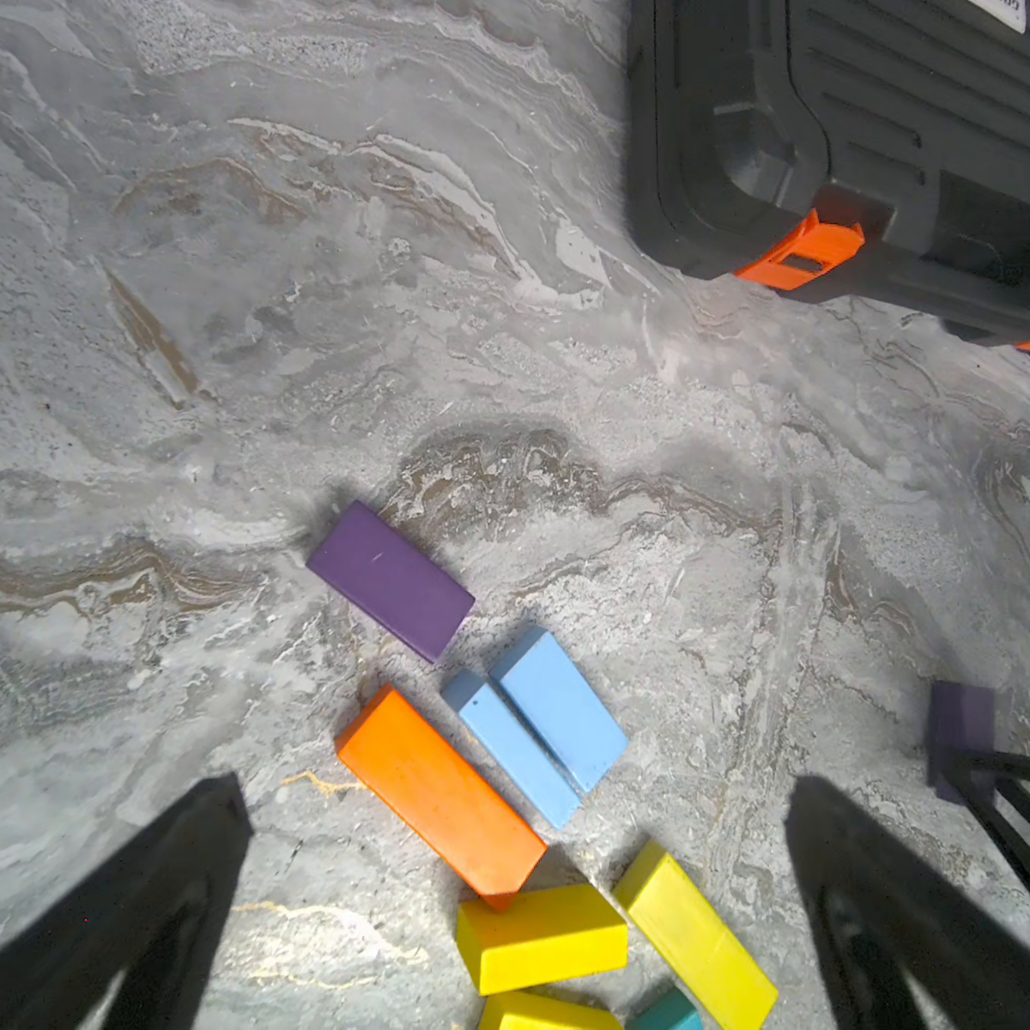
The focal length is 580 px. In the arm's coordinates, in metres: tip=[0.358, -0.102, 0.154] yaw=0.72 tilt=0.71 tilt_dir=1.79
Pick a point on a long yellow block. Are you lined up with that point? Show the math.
Long yellow block: at (657, 892)
Spot straight below the gripper: (378, 676)
Gap right in the image ~ 0.116 m
Gap up in the image ~ -0.089 m
Image right, in the arm's axes = (cos(yaw), sin(yaw)) = (cos(0.72), sin(0.72)) = (0.752, 0.659)
Image up, in the arm's axes = (-sin(yaw), cos(yaw)) = (-0.659, 0.752)
Move = gap right * image right + gap up * image up = 0.116 * (0.752, 0.659) + (-0.089) * (-0.659, 0.752) = (0.146, 0.010) m
Goal = tip + move = (0.358, -0.102) + (0.146, 0.010) = (0.504, -0.092) m
Distance to move = sqrt(0.146**2 + 0.010**2) = 0.146 m
Lined up (within 0.02 m)? 0.146 >= 0.02, so no
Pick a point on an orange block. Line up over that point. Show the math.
Orange block: at (399, 756)
Spot straight below the gripper: (378, 676)
Gap right in the image ~ 0.005 m
Gap up in the image ~ -0.024 m
Image right, in the arm's axes = (cos(yaw), sin(yaw)) = (cos(0.72), sin(0.72)) = (0.752, 0.659)
Image up, in the arm's axes = (-sin(yaw), cos(yaw)) = (-0.659, 0.752)
Move = gap right * image right + gap up * image up = 0.005 * (0.752, 0.659) + (-0.024) * (-0.659, 0.752) = (0.020, -0.015) m
Goal = tip + move = (0.358, -0.102) + (0.020, -0.015) = (0.378, -0.117) m
Distance to move = sqrt(0.020**2 + (-0.015)**2) = 0.025 m
Lined up before the move (within 0.02 m)? 0.025 >= 0.02, so no
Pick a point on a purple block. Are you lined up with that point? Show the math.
Purple block: at (365, 560)
Spot straight below the gripper: (378, 676)
Gap right in the image ~ -0.009 m
Gap up in the image ~ 0.043 m
Image right, in the arm's axes = (cos(yaw), sin(yaw)) = (cos(0.72), sin(0.72)) = (0.752, 0.659)
Image up, in the arm's axes = (-sin(yaw), cos(yaw)) = (-0.659, 0.752)
Move = gap right * image right + gap up * image up = -0.009 * (0.752, 0.659) + 0.043 * (-0.659, 0.752) = (-0.035, 0.026) m
Goal = tip + move = (0.358, -0.102) + (-0.035, 0.026) = (0.323, -0.076) m
Distance to move = sqrt((-0.035)**2 + 0.026**2) = 0.044 m
Lined up (within 0.02 m)? 0.044 >= 0.02, so no
